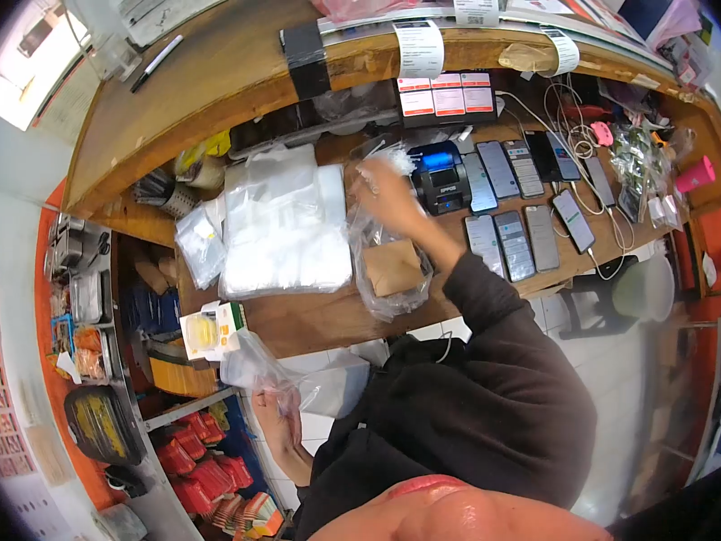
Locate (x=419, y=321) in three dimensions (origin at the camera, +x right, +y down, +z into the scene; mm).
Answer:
(130, 113, 596)

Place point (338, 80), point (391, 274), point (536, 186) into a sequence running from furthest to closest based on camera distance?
point (536, 186) → point (391, 274) → point (338, 80)

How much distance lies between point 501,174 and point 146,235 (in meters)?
0.961

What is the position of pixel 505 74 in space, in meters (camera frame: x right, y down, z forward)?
(0.468, -0.629, 0.638)

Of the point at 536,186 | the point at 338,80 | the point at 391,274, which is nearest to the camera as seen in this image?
the point at 338,80

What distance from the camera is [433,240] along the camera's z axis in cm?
38.9

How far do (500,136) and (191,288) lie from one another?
3.110 feet

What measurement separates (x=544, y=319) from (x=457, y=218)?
1066 mm

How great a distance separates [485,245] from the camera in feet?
1.945

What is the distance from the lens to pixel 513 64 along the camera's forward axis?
11.07 inches

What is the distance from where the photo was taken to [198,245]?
0.640m

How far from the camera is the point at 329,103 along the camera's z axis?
0.599 metres

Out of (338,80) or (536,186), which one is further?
(536,186)

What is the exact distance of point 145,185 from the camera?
1.647 feet

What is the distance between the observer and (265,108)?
12.37 inches

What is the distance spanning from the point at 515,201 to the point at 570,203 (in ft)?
0.588

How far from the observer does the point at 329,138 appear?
677 mm

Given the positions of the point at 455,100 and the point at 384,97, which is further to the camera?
the point at 384,97

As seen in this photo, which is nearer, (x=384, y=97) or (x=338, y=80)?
(x=338, y=80)

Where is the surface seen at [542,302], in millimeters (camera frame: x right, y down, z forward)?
(995, 183, 1276)

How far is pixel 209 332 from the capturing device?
1.793ft

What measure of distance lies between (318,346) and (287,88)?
52.3cm

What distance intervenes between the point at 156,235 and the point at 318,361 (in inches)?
22.64
